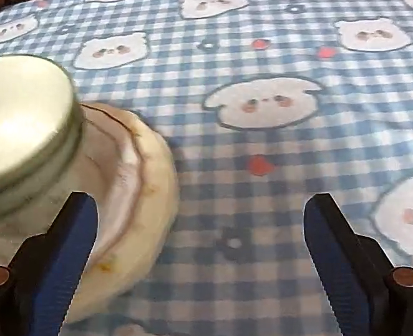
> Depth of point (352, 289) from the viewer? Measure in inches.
3 inches.
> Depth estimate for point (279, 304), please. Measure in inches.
Depth: 10 inches.
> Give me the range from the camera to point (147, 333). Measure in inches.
It's about 10 inches away.
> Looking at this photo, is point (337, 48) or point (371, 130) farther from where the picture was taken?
Point (337, 48) is the farther one.
